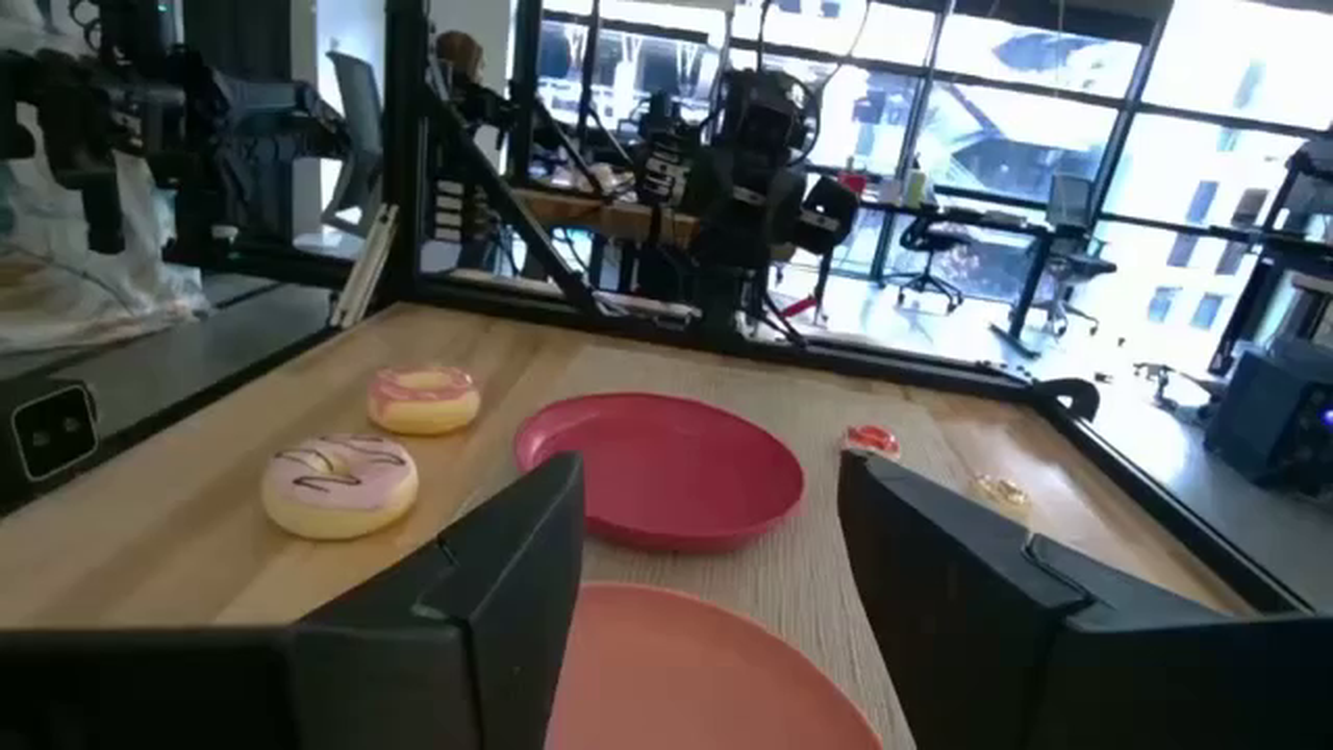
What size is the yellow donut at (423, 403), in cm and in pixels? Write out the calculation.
Physical size ≈ 7.6 cm
Edge pixels: (369, 401), (480, 401)
Apparent size = 480 - 369 = 111 px
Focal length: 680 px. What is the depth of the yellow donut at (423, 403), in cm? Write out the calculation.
Distance from the camera = focal length · physical size / apparent size = 680 · 7.6 / 111 = 46.6 cm
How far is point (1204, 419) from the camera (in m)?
3.49
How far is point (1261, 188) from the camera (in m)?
3.88
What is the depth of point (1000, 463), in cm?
59.3
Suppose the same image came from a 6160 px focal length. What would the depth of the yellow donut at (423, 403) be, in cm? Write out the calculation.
Distance from the camera = focal length · physical size / apparent size = 6160 · 7.6 / 111 = 421.8 cm
